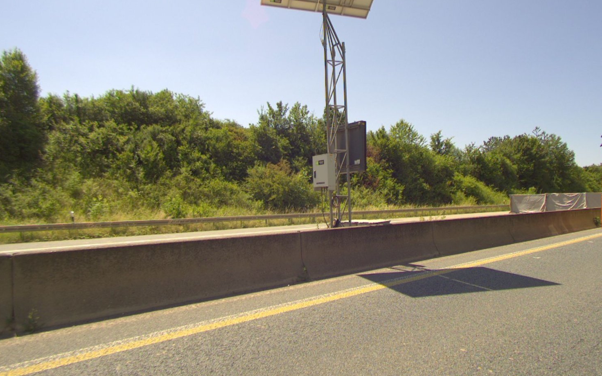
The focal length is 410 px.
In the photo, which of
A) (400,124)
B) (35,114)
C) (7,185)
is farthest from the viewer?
(400,124)

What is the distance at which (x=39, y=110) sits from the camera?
2995 centimetres

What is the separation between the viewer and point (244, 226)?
2667 cm

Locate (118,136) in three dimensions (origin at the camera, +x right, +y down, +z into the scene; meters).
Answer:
(-14.20, -3.91, 32.15)

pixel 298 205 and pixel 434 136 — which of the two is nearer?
pixel 298 205

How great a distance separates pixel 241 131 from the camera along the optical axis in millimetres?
38726

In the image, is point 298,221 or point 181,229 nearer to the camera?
point 181,229

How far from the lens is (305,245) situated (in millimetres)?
7012

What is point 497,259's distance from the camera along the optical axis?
338 inches

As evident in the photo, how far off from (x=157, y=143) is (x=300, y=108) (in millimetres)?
17184

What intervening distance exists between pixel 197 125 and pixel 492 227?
1216 inches

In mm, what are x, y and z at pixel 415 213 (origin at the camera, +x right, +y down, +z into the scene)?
(10875, 2344, 38341)

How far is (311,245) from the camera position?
23.3 feet

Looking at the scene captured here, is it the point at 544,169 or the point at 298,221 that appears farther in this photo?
the point at 544,169

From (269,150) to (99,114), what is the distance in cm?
1414

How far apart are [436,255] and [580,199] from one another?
123 feet

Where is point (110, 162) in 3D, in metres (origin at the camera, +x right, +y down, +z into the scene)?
(-13.79, -1.78, 29.90)

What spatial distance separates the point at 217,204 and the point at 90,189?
27.9ft

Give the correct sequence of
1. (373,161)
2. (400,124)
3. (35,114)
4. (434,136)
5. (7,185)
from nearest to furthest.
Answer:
(7,185)
(35,114)
(373,161)
(400,124)
(434,136)

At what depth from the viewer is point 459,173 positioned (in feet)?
176

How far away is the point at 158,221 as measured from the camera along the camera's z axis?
23.5 meters

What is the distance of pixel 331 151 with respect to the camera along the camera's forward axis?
9.03m

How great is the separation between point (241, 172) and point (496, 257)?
29.2 meters
